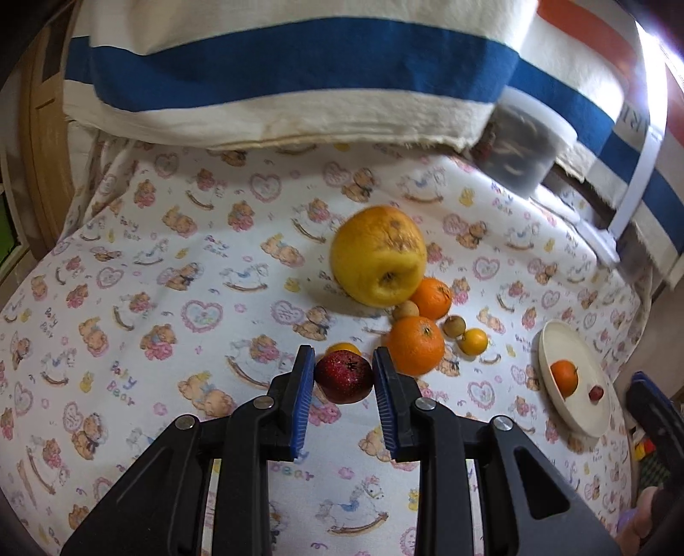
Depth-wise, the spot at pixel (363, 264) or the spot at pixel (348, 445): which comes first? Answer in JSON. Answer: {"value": "spot at pixel (348, 445)"}
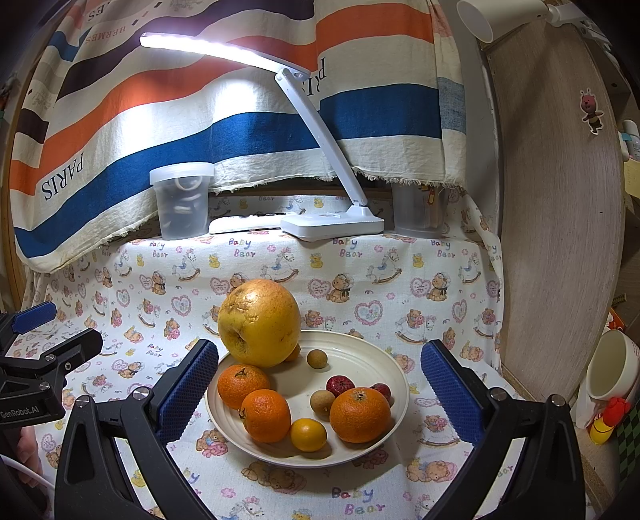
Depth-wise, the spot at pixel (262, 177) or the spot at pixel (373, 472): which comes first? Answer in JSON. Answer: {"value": "spot at pixel (373, 472)"}
